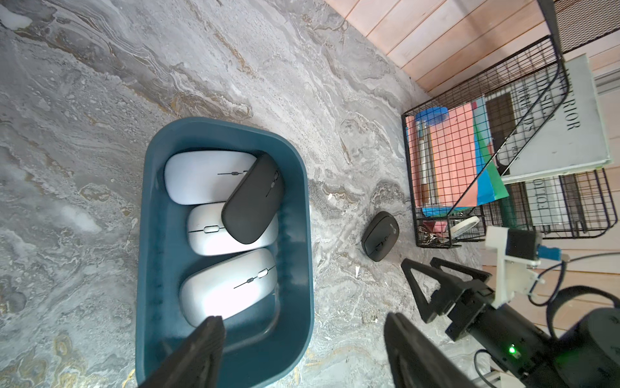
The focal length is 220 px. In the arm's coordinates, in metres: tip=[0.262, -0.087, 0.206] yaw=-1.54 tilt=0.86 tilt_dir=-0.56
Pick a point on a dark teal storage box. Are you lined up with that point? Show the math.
Dark teal storage box: at (270, 330)
Going straight down, the gripper lands at: (218, 277)
Error right in the image ≈ 0.073 m
Error up in the image ≈ -0.067 m
Image right, in the arm's axes = (cos(yaw), sin(yaw)) = (cos(-1.54), sin(-1.54)) = (0.031, -1.000)
Image up, in the arm's axes = (-sin(yaw), cos(yaw)) = (1.000, 0.031)
Move = error right × image right + error up × image up = 0.073 × (0.031, -1.000) + (-0.067) × (1.000, 0.031) = (-0.065, -0.075) m
New position = tip + move = (0.262, -0.087) + (-0.065, -0.075) = (0.197, -0.162) m
Length of the move = √((-0.065)² + (-0.075)²) = 0.099 m
Lined up (within 0.02 m)? 0.099 ≥ 0.02, so no
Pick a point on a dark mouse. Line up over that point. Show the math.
Dark mouse: at (379, 237)
Going straight down, the gripper lands at: (218, 277)
Error right in the image ≈ 0.271 m
Error up in the image ≈ 0.046 m
Image right, in the arm's axes = (cos(yaw), sin(yaw)) = (cos(-1.54), sin(-1.54)) = (0.031, -1.000)
Image up, in the arm's axes = (-sin(yaw), cos(yaw)) = (1.000, 0.031)
Move = error right × image right + error up × image up = 0.271 × (0.031, -1.000) + 0.046 × (1.000, 0.031) = (0.054, -0.270) m
New position = tip + move = (0.262, -0.087) + (0.054, -0.270) = (0.316, -0.357) m
Length of the move = √(0.054² + (-0.270)²) = 0.275 m
Already lined up (within 0.02 m)? 0.275 ≥ 0.02, so no
